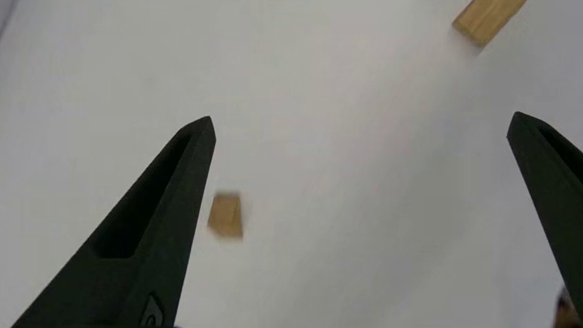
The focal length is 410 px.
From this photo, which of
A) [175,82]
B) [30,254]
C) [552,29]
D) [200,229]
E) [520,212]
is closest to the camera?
[552,29]

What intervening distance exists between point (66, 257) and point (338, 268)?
29.9 centimetres

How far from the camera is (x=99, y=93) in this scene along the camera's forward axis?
416 millimetres

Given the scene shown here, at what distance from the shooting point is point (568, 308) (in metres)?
0.345

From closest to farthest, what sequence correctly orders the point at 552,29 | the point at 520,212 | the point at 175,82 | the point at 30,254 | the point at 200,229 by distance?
the point at 552,29
the point at 520,212
the point at 175,82
the point at 200,229
the point at 30,254

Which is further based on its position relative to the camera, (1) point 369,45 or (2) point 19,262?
(2) point 19,262

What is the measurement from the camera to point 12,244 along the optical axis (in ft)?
1.601

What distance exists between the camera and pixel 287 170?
0.384 meters

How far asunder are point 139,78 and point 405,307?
0.335 m

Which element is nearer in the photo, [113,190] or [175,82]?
[175,82]

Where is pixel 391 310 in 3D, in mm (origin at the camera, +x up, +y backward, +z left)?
(-141, -389, -97)

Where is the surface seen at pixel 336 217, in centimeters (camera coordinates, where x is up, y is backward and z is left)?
(-5.0, -38.2, -4.3)

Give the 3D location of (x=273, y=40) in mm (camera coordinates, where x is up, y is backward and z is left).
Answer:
(110, -359, 15)

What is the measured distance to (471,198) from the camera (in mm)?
345

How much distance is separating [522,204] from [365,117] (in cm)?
15.7

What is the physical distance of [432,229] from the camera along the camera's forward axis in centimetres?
36.1

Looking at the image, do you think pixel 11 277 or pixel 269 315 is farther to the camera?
pixel 11 277

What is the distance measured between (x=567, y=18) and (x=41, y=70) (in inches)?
19.05

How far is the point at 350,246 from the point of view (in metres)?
0.385

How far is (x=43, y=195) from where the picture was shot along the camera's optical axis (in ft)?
1.515

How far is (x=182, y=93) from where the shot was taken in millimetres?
393

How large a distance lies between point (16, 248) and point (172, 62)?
11.30 inches

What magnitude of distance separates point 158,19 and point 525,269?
1.325 ft
